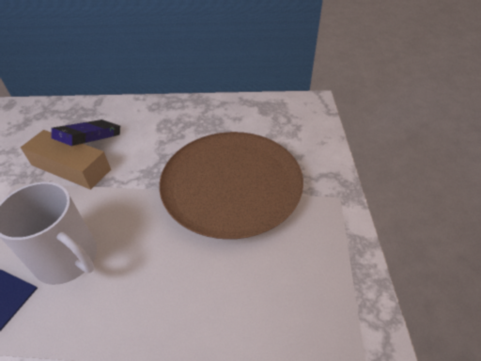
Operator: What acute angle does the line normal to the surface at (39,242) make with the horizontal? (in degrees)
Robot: 0 degrees
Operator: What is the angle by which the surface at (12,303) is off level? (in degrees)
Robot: 0 degrees
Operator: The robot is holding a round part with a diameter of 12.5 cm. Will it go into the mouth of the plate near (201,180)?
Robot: yes
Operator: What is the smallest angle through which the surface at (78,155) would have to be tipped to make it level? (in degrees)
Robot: 0 degrees
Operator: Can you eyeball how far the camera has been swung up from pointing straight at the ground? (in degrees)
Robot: 43 degrees
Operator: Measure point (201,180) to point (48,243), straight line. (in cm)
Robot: 23.9 cm
